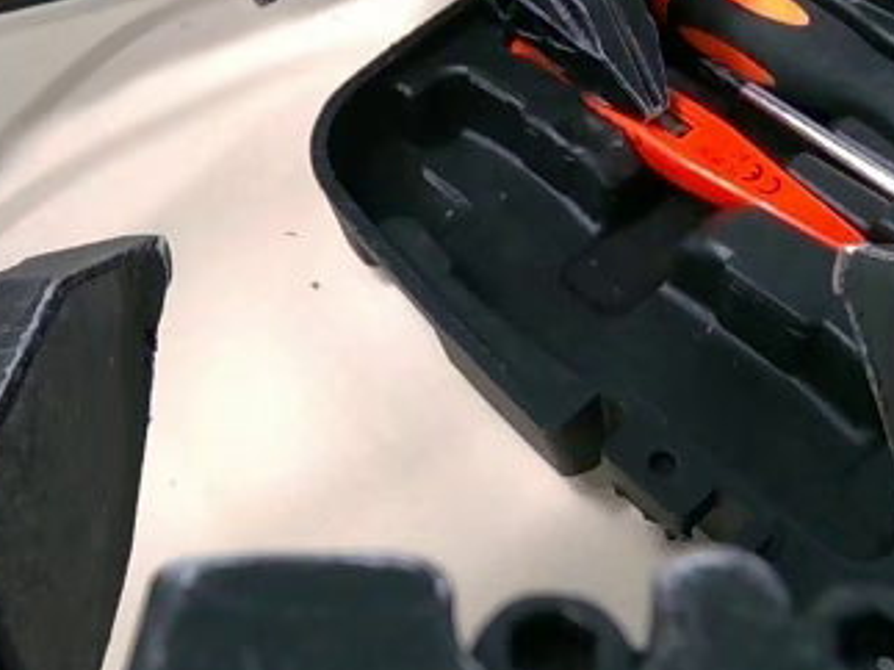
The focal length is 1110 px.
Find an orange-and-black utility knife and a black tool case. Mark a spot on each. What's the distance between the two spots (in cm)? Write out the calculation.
Orange-and-black utility knife: pixel (687, 142), depth ≈ 24.6 cm
Black tool case: pixel (662, 341), depth ≈ 22.8 cm
Gap across the image ≈ 4.3 cm
Depth gap = 24.6 - 22.8 = 1.8 cm
Total distance = √(gap across the image² + depth gap²) = √(4.3² + 1.8²) = 4.7 cm
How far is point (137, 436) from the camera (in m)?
0.09
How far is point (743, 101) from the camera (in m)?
0.26
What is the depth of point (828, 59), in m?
0.25
